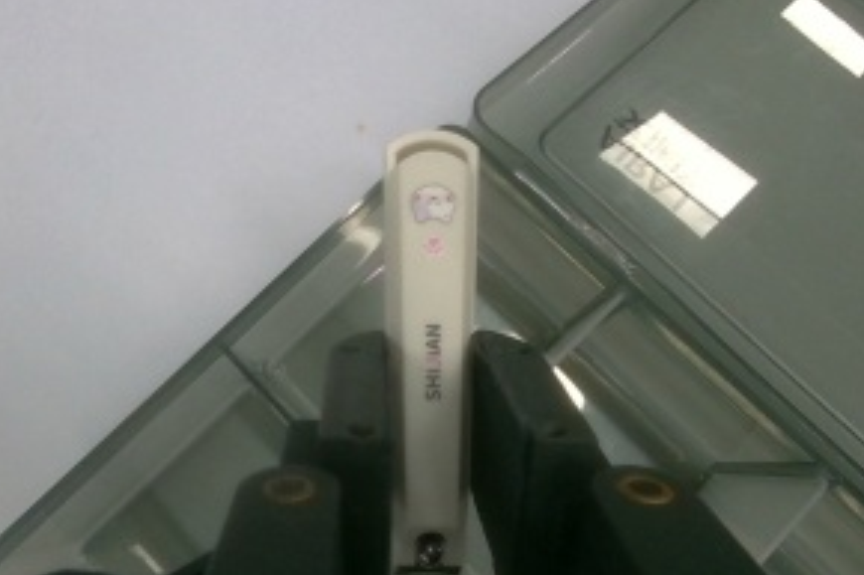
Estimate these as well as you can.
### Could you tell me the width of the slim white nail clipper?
0.4 in

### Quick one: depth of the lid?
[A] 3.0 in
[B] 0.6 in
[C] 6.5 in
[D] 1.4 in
C

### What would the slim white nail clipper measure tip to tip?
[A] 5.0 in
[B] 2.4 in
B

